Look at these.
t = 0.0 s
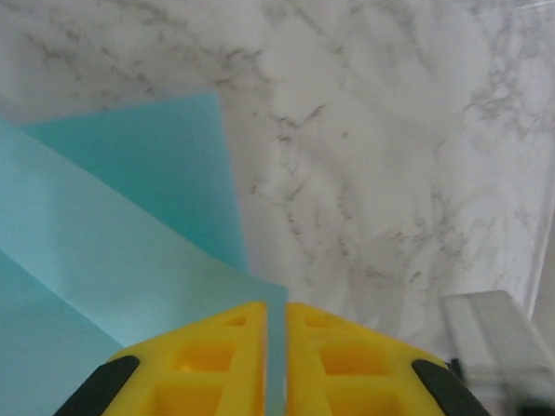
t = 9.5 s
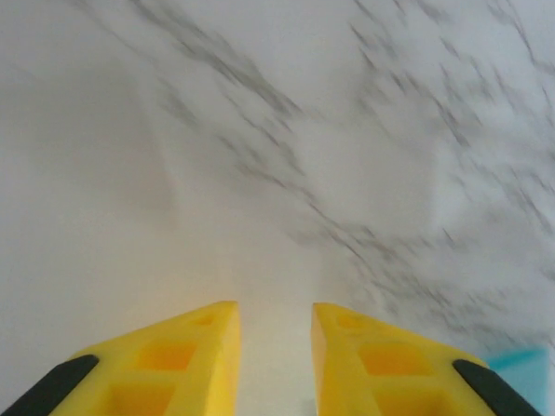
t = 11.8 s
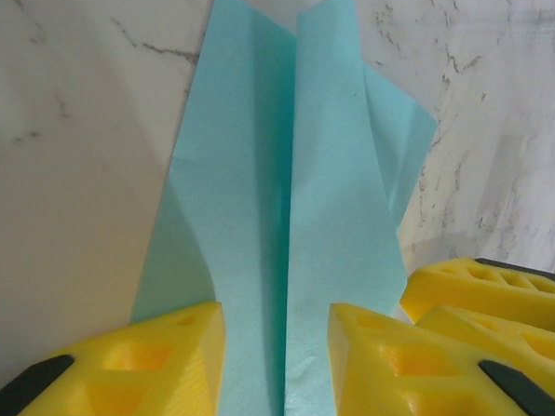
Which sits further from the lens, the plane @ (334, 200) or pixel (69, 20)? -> The plane @ (334, 200)
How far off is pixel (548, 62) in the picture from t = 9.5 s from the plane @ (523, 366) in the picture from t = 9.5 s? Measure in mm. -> 115 mm
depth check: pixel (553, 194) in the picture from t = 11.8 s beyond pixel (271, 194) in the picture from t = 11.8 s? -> Yes
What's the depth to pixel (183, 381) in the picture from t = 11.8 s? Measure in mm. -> 60 mm
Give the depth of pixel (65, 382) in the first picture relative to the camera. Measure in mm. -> 104 mm
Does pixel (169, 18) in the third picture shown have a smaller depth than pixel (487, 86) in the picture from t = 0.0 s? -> Yes
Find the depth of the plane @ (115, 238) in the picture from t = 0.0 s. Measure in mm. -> 105 mm
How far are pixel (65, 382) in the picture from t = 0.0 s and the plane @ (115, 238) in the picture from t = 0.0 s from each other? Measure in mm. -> 44 mm
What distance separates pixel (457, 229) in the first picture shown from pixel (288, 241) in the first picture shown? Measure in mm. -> 190 mm
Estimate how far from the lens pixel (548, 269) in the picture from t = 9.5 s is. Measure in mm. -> 142 mm
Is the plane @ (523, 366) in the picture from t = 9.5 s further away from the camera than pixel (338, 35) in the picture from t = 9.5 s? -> Yes
